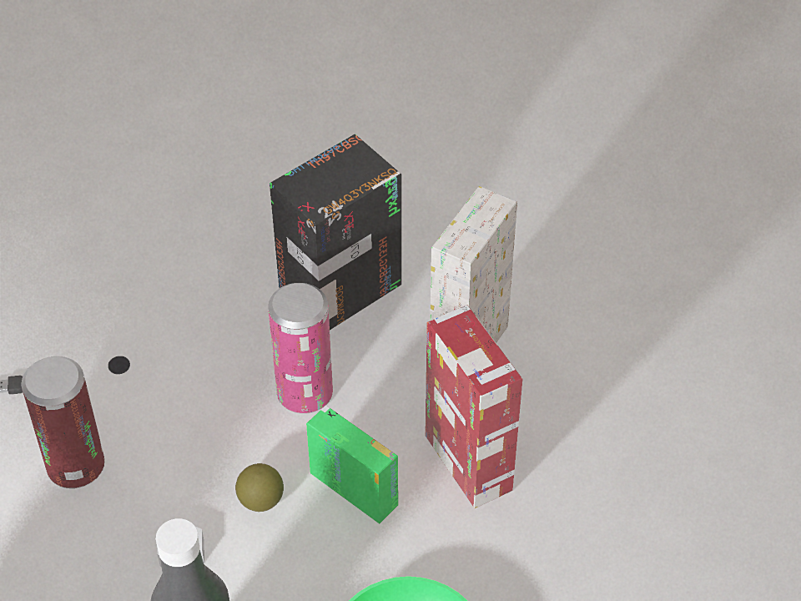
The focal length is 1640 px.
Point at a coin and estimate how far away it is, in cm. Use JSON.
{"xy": [118, 365], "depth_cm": 157.1}
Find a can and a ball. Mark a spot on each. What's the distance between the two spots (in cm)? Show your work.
Can: at (301, 347), depth ≈ 145.5 cm
Ball: at (259, 487), depth ≈ 143.7 cm
Gap across the image ≈ 12.7 cm
Depth gap = 145.5 - 143.7 = 1.8 cm
Straight-line distance = sqrt(gap across the image^2 + depth gap^2) = sqrt(12.7^2 + 1.8^2) = 12.8 cm
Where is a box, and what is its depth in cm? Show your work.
Pixel: (353, 464)
Edge pixels: (307, 430), (397, 496)
Size in the image = sqrt((397 - 307)^2 + (496 - 430)^2) = 112 px
Real size ≈ 9.9 cm
Depth = focal length * real size / size in the image = 1640 * 9.9 / 112 = 145.0 cm
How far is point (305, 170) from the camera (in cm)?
151.8
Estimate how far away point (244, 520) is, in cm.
146.1
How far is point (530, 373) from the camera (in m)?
1.57
